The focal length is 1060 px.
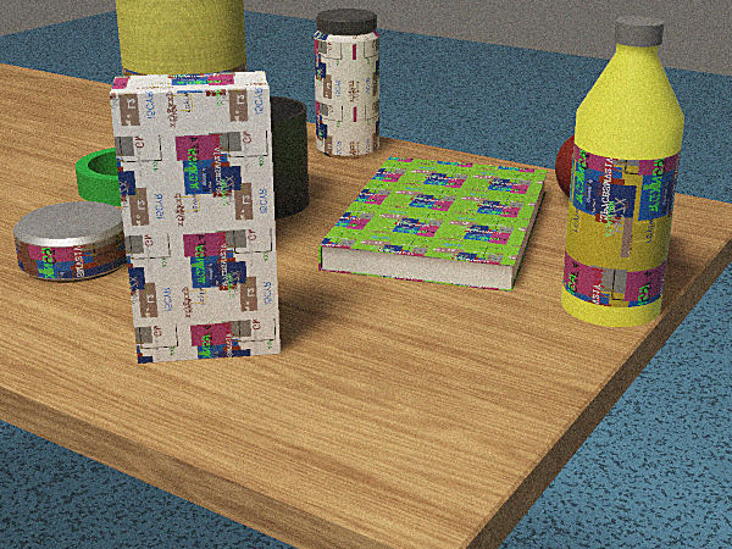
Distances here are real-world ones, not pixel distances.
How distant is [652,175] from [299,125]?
12.75 inches

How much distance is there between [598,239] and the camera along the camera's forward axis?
0.701 m

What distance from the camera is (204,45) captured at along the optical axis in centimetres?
71.9

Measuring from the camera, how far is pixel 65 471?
2.185 m

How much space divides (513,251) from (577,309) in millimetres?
77

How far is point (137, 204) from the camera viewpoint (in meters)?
0.632

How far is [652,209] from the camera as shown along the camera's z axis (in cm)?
68.7

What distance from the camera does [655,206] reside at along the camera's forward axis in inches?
27.08

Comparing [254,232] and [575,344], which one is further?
[575,344]

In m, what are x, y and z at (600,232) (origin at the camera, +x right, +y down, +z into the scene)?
(0.155, -0.028, 0.698)

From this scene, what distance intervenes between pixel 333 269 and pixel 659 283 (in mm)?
240

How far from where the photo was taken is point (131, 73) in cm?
73.6

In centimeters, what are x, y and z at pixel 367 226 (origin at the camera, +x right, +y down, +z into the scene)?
(0.1, -3.8, 83.1)

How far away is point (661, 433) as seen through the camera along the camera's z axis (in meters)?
2.302

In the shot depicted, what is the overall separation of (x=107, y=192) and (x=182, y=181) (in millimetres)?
318

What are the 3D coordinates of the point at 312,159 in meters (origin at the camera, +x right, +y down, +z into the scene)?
(-0.052, -0.113, 1.046)

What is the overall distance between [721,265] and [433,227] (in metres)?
0.240

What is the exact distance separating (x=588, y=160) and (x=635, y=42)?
0.079m

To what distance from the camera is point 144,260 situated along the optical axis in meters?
0.648
